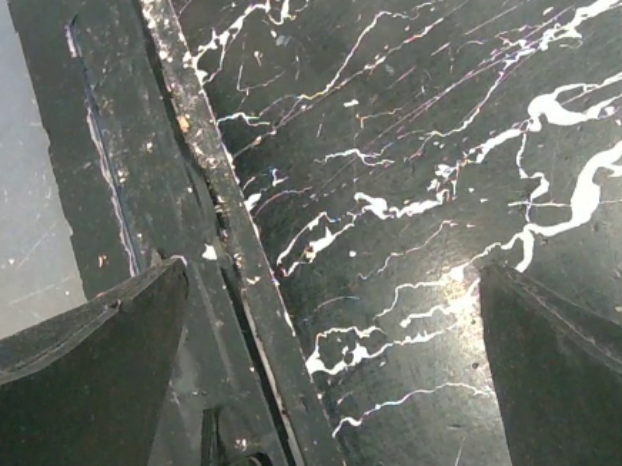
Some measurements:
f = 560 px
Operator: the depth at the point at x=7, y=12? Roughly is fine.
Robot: 50 cm
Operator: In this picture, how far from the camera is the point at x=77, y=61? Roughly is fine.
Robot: 45 cm
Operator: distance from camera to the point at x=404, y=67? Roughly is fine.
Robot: 30 cm
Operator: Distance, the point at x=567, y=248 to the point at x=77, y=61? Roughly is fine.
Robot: 39 cm
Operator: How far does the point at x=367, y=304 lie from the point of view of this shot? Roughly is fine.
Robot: 31 cm
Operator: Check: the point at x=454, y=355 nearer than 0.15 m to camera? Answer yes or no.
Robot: No
